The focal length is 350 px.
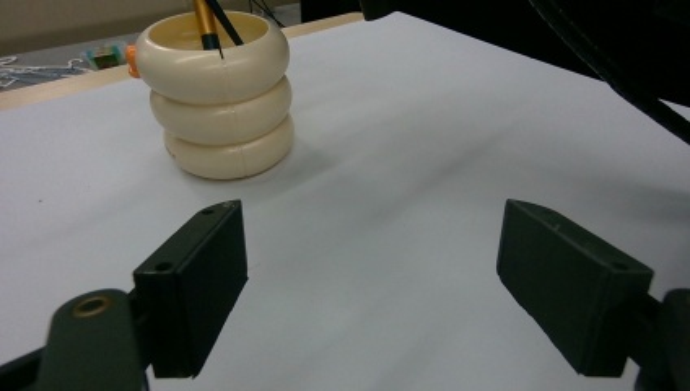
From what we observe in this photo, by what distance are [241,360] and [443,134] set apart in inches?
10.21

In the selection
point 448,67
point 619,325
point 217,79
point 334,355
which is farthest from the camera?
point 448,67

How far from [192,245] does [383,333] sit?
0.472ft

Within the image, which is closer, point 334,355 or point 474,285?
point 334,355

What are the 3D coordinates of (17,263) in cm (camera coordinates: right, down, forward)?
(-19.9, 4.1, 21.3)

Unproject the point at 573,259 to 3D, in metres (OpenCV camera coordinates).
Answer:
(0.049, 0.014, 0.075)

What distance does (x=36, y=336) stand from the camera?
0.595 feet

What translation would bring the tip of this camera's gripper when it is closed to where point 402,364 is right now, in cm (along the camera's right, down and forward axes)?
(2.0, 7.9, 6.6)

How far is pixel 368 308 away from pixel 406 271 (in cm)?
3.6

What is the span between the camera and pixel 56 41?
1230 mm

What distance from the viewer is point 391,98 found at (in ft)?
1.26

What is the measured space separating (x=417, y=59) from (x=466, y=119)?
15.0 cm

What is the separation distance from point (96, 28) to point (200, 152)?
1.43 metres

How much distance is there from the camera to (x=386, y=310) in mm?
202

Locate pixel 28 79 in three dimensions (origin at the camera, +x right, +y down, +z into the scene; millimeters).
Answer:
(-1511, -557, 1675)

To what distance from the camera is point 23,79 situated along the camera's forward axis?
1677mm

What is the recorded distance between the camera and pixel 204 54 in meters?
0.21

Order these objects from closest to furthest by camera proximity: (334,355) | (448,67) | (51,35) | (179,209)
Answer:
(334,355) → (179,209) → (448,67) → (51,35)

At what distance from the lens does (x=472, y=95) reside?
0.40 m

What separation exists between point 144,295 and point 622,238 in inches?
11.83

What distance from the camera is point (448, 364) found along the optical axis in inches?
7.13

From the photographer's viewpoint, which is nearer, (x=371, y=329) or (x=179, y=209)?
(x=371, y=329)

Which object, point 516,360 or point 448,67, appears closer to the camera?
point 516,360

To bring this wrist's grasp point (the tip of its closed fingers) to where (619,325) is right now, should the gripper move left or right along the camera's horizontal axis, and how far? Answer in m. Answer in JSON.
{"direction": "right", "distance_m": 0.044}

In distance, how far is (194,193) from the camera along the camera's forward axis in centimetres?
26.5

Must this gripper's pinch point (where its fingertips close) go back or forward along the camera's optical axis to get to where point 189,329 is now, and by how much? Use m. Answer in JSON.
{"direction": "back", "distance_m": 0.046}

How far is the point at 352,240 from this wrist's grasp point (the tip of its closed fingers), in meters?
0.13
